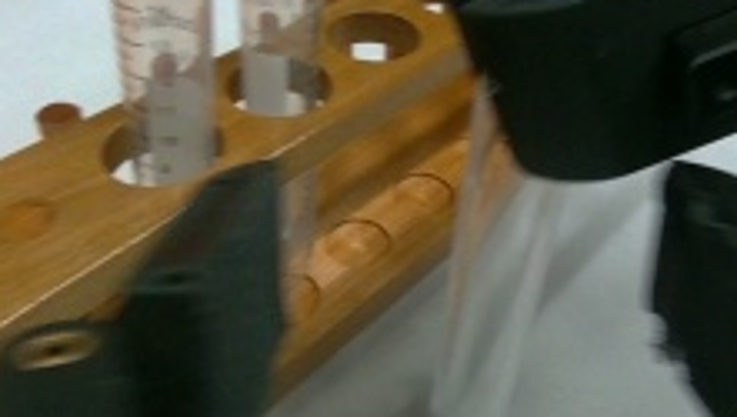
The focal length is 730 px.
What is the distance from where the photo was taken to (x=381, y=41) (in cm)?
18.3

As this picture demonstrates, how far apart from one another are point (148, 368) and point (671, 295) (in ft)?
0.20

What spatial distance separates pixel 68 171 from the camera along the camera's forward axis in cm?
13.4

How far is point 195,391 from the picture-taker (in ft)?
0.25

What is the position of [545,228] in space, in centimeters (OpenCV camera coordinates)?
(2.5, 0.3, 10.1)

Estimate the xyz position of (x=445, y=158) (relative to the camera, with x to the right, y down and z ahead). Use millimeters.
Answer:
(27, -17, 250)

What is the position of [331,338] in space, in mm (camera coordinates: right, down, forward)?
(-10, 36, 203)

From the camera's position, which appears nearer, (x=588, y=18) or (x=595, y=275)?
(x=588, y=18)

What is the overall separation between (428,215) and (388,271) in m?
0.03

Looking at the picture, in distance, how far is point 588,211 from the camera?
0.26m

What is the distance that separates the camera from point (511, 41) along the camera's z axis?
0.07 m

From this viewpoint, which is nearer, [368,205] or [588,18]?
[588,18]

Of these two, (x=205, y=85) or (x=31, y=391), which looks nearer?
(x=31, y=391)

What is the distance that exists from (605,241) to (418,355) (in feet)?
0.27

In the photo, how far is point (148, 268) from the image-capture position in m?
0.08

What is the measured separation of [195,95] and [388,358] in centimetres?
10.8

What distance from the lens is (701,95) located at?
7.5 centimetres

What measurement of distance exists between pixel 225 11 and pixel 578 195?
0.602 ft

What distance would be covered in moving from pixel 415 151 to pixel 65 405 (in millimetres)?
198

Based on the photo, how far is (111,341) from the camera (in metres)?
0.07

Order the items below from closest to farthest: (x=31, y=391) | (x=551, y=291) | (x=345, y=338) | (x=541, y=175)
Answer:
1. (x=31, y=391)
2. (x=541, y=175)
3. (x=345, y=338)
4. (x=551, y=291)

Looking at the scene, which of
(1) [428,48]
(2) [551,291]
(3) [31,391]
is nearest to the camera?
(3) [31,391]

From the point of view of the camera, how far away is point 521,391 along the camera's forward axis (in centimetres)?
20.4
